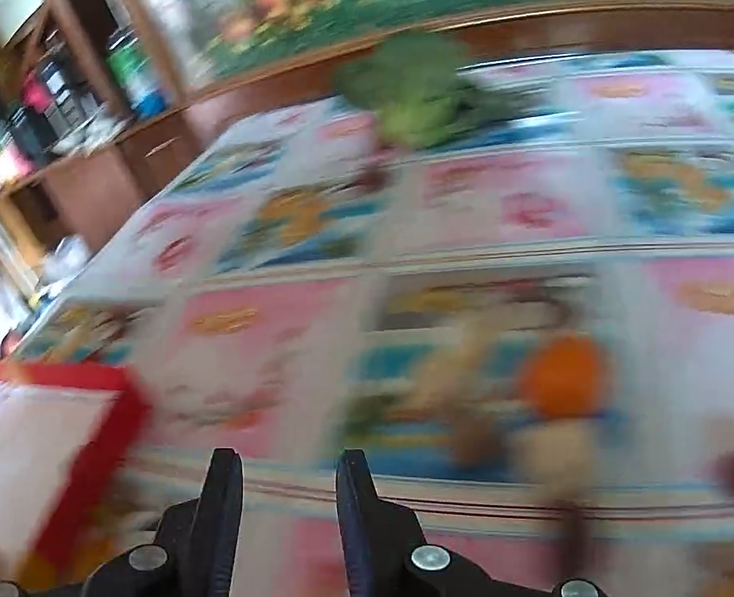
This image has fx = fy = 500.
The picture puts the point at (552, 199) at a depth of 30cm.
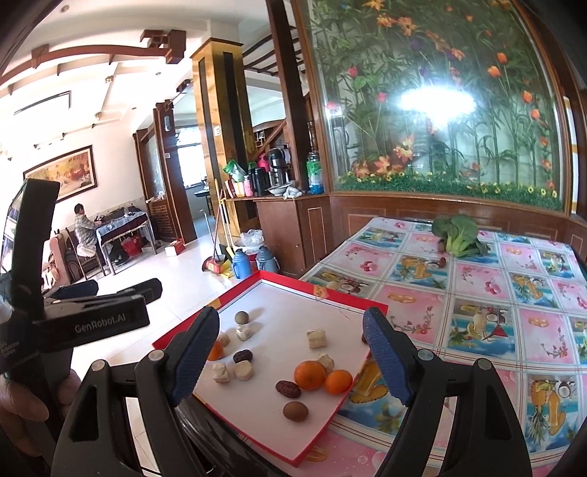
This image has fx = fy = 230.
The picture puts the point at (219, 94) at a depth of 175cm.
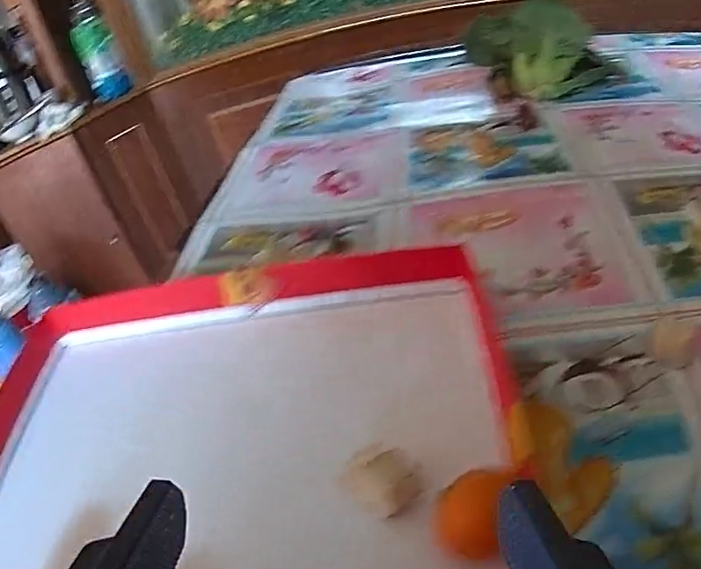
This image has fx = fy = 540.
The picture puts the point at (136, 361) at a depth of 29cm.
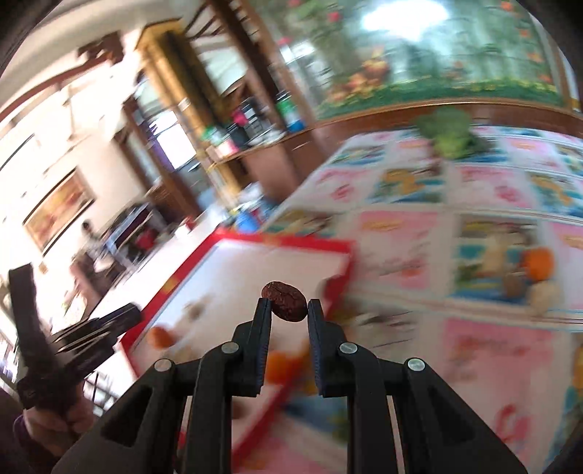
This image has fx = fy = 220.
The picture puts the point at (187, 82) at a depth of 152cm.
